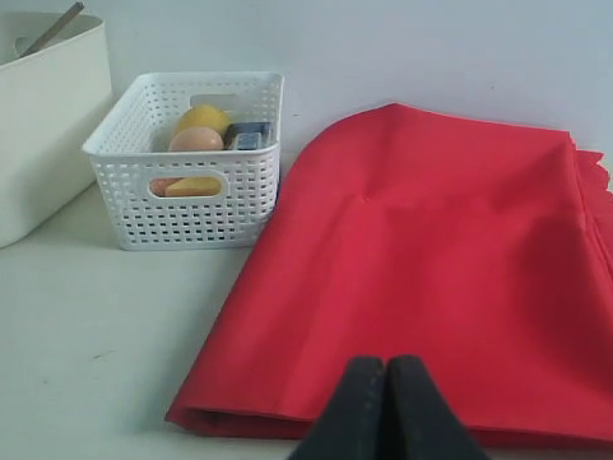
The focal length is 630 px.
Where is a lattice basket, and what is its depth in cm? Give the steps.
Pixel: (142, 223)
Endpoints: (91, 161), (279, 161)
Size in the image = 279 - 91 = 188 px
Actual size ≈ 14.0 cm
Depth = focal length × actual size / size in the image = 630 × 14.0 / 188 = 46.9 cm
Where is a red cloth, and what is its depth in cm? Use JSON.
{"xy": [464, 245], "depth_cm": 51.3}
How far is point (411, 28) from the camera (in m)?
0.630
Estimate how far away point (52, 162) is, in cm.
53.6
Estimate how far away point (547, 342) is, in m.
0.404
